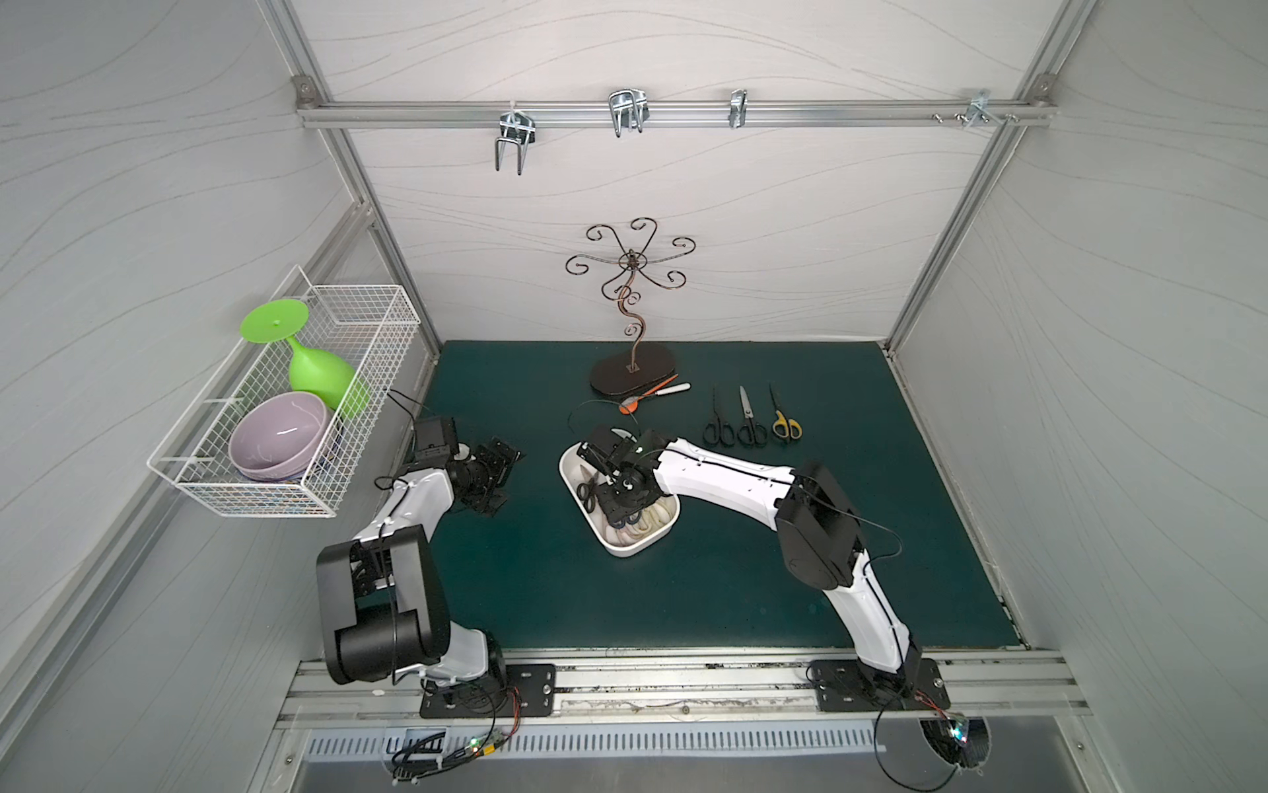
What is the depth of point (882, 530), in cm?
46.8
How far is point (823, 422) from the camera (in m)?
1.08
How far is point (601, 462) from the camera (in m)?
0.72
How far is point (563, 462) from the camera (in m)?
0.95
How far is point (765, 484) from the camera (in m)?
0.56
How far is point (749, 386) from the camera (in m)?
1.16
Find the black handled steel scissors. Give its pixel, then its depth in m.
(753, 433), 1.058 m
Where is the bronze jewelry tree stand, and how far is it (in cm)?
(636, 369), 116.9 cm
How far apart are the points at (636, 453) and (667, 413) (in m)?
0.45
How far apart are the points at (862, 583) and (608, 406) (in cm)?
66.7
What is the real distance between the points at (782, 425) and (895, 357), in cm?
44.2
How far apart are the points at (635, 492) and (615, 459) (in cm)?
6.4
